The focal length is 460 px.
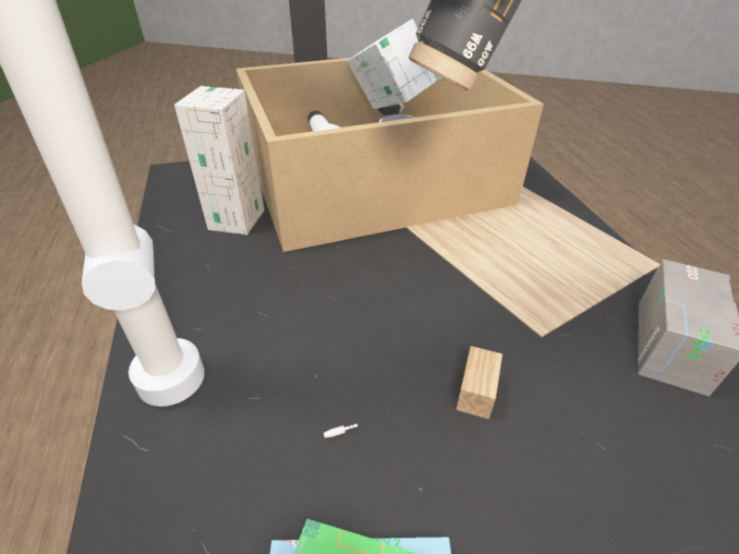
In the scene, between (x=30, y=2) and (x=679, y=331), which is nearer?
(x=30, y=2)

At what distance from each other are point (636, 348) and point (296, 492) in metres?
0.418

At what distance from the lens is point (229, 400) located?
48.6 cm

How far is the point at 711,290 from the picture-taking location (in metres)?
0.511

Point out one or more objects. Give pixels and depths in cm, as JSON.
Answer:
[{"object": "box", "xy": [688, 328], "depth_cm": 46.8}, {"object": "block", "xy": [479, 382], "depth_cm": 46.3}]

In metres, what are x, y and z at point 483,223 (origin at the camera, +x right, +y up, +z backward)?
(0.182, 0.085, -0.734)

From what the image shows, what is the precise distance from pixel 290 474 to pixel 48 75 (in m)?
0.360

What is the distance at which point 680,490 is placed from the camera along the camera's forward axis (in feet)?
1.372

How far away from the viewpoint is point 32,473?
1.183m

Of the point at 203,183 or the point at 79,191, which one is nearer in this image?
the point at 79,191

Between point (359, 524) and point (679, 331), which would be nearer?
point (359, 524)

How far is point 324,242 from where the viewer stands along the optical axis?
69.0cm

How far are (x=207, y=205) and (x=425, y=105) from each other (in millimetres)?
487

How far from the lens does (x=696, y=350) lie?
467mm

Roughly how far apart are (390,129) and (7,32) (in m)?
0.422

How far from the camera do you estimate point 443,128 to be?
63.6 cm

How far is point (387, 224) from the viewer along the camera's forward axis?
709mm

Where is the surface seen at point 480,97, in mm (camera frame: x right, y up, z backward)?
(191, 309, -791)
